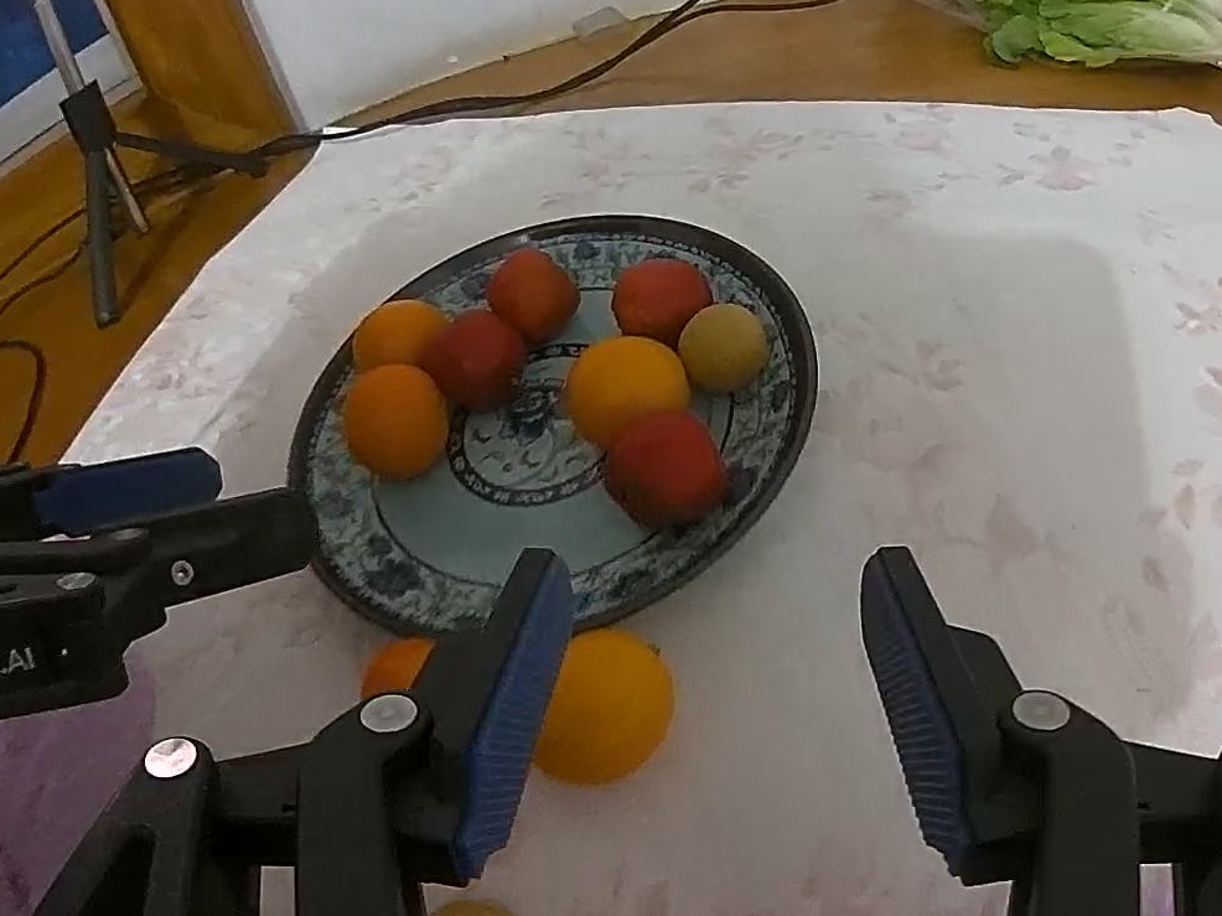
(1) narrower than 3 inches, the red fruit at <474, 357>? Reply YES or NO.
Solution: YES
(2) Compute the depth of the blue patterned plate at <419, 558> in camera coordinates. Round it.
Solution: It's 21 centimeters away.
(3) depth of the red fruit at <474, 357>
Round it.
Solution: 23 centimeters or so.
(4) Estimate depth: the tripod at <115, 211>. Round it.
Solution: That's 40 centimeters.
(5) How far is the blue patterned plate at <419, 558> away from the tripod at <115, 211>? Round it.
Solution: ~42 centimeters
